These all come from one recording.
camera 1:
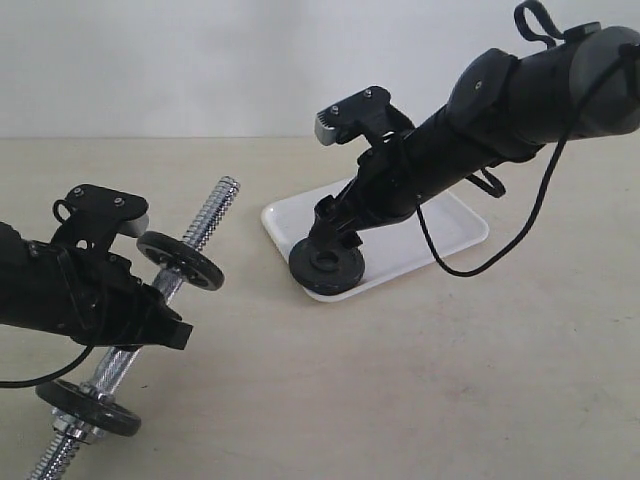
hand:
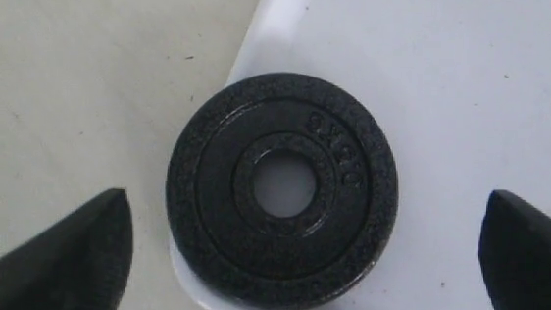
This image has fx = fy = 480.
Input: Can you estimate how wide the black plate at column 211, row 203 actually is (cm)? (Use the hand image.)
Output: 8.9 cm.
